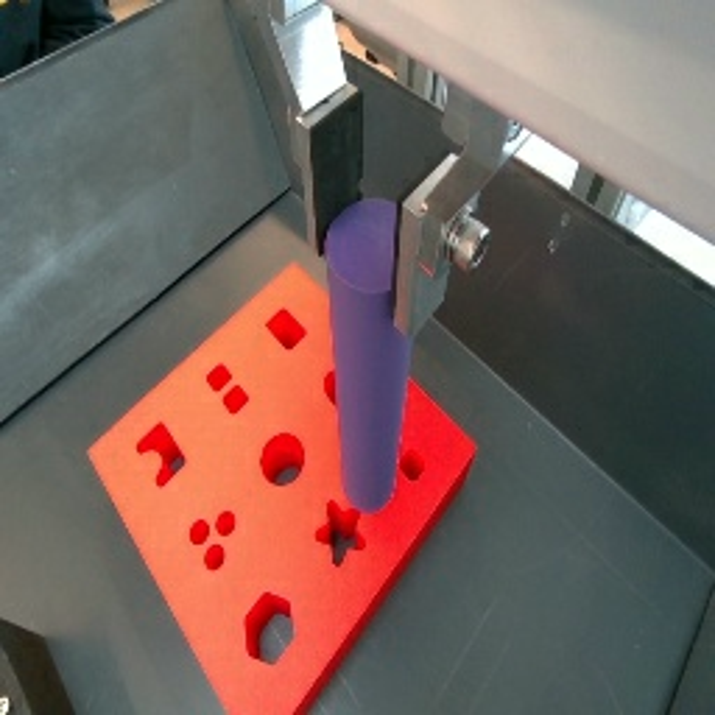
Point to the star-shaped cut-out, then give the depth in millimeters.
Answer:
[344, 529], 347 millimeters

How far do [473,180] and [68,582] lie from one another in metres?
0.400

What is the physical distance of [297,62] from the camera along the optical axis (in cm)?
12.1

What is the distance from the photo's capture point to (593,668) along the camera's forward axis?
1.060 ft

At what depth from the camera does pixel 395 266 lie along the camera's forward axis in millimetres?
132

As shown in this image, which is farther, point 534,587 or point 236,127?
point 236,127

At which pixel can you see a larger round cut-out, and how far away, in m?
(283,456), 0.374 m

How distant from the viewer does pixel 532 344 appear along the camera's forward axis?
0.398 metres

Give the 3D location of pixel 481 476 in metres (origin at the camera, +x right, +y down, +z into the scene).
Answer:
(0.119, 0.080, 0.391)

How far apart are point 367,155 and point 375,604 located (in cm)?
34.0

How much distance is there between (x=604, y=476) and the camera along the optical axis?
38.9 cm

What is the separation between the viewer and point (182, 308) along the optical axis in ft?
1.579

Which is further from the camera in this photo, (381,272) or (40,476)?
(40,476)

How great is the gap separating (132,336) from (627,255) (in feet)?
1.518

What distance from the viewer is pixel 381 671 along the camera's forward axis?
325 millimetres

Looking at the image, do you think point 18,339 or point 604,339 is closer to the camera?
point 604,339

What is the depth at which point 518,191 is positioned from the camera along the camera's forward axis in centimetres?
36.0

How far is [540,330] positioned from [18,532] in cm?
47.7

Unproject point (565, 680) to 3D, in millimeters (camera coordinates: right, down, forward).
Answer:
(160, 180, 320)
